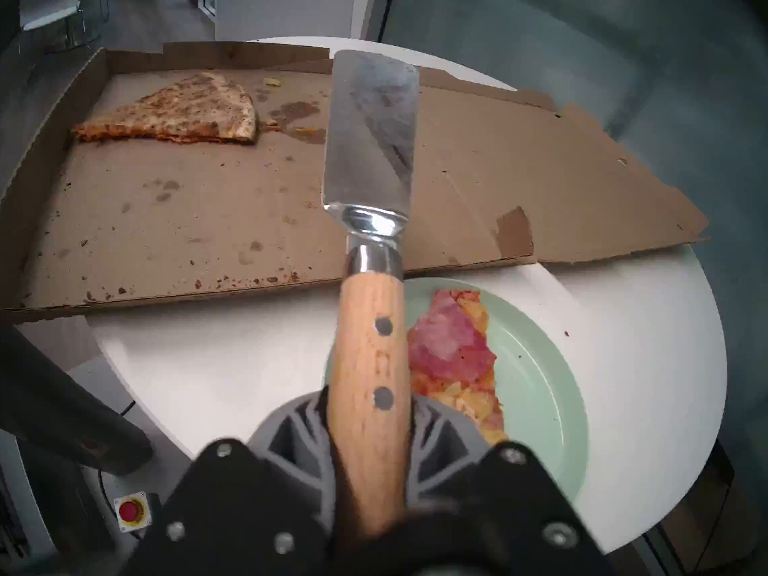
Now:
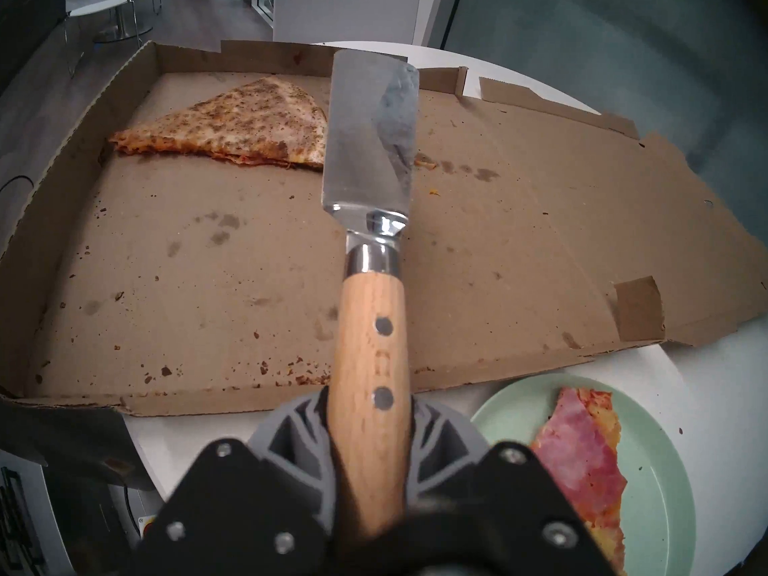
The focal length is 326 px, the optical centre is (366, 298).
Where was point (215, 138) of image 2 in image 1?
[158, 123]
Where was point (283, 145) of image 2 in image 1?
[215, 124]
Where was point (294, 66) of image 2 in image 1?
[227, 61]
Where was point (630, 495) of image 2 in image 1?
[508, 374]
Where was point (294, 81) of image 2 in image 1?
[227, 74]
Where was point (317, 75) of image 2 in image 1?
[248, 68]
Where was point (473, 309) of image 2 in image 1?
hidden
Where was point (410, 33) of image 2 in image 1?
[347, 28]
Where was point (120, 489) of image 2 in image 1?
[95, 472]
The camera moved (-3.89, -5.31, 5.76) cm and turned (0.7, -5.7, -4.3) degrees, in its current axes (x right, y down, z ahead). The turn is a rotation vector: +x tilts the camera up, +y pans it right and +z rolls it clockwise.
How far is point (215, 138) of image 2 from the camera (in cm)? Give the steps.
Match in image 1: (158, 123)
Lens distortion: too large to triangulate
Depth ≈ 26.8 cm
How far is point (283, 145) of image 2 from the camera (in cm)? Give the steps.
Match in image 1: (215, 124)
Lens distortion: too large to triangulate
Depth ≈ 27.3 cm
